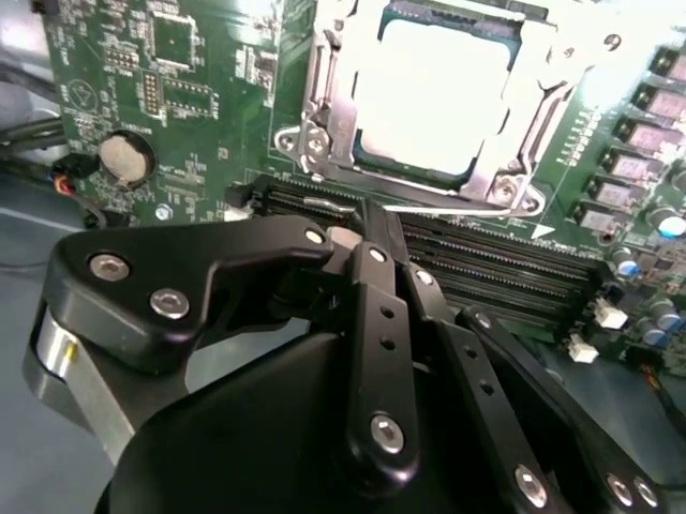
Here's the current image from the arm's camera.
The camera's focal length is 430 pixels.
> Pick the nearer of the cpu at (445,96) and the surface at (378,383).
The surface at (378,383) is nearer the lens.
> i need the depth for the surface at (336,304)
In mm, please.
About 110 mm.
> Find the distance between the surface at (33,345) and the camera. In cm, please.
It's roughly 7.6 cm from the lens.
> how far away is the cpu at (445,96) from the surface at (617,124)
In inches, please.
They're about 2.3 in apart.
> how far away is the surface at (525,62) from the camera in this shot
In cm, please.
Around 12.6 cm.
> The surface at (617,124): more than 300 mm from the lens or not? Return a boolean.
false
